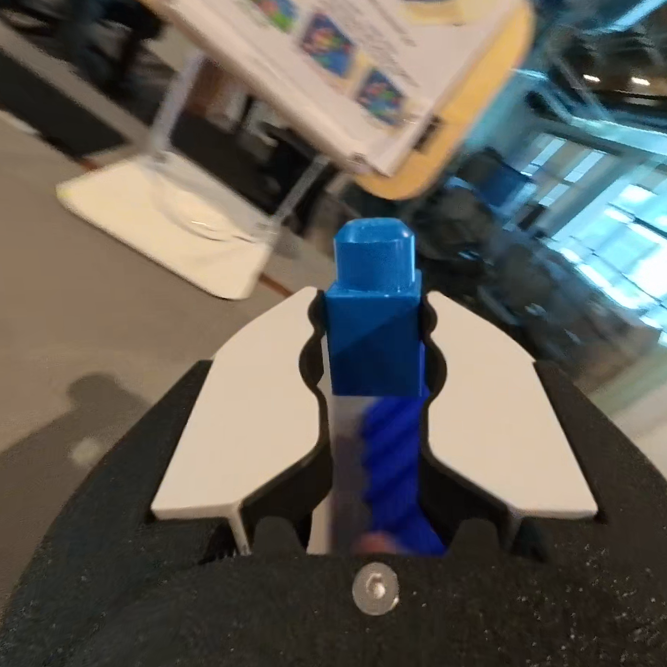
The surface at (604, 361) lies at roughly 138 inches from the camera.
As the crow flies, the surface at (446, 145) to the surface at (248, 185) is 44 inches.
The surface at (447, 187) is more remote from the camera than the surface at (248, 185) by 90 inches.
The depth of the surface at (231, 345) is 4 inches.
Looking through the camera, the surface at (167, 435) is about 3 inches away.
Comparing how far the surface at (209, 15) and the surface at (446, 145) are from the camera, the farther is the surface at (446, 145).
